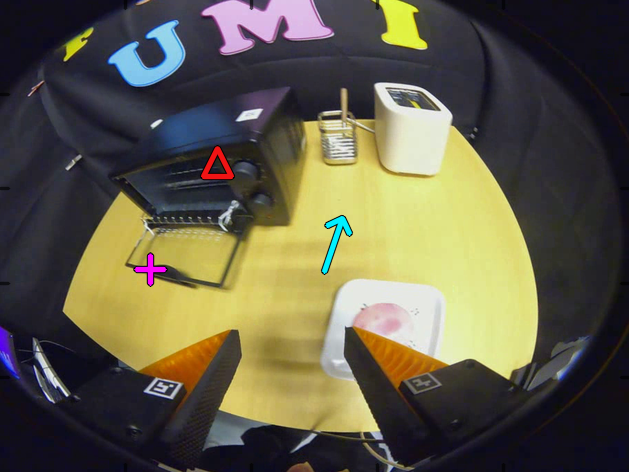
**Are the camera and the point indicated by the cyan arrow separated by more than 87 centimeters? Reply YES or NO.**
NO

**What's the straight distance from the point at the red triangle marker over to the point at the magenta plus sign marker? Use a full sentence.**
In the real scene, the point at the red triangle marker and the point at the magenta plus sign marker are separated by 27 centimeters, point to point.

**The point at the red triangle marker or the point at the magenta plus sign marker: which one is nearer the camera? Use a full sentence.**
For the point at the red triangle marker versus the point at the magenta plus sign marker, closer to the camera is the point at the red triangle marker.

